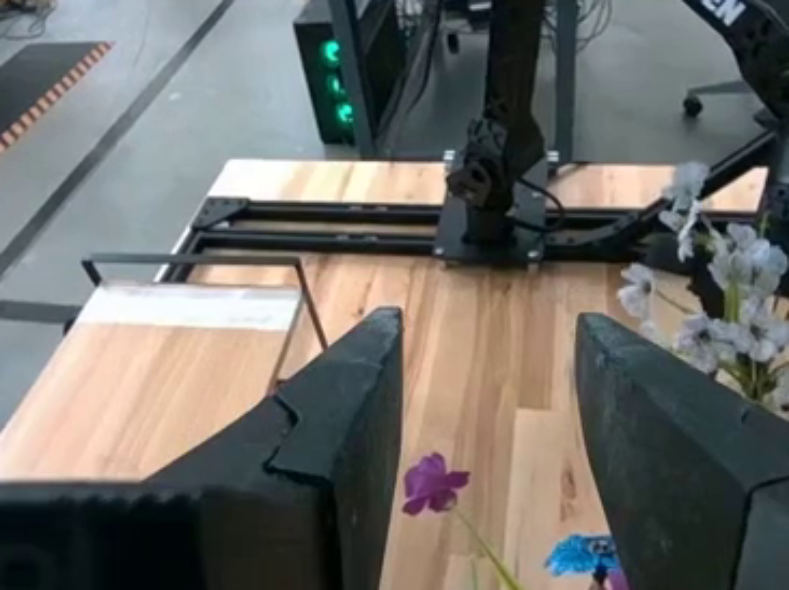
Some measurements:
gripper-frame offset to the purple flower seen at (434,483) (centimeters) ... left: 1.2 / down: 18.7 / forward: 19.1
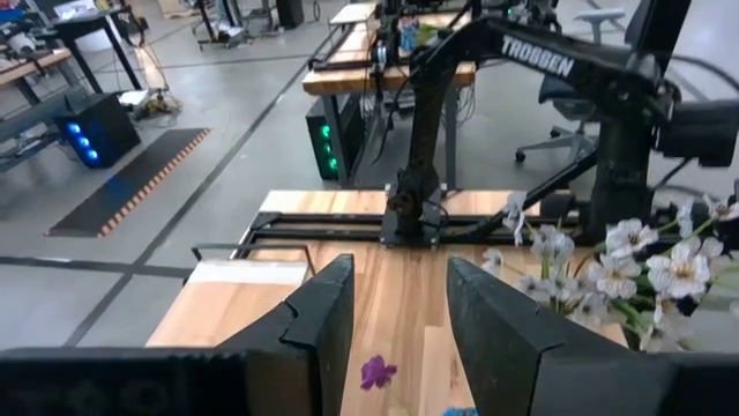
gripper-frame offset to the purple flower (centimeters) ... left: 0.5 / down: 20.4 / forward: 17.7
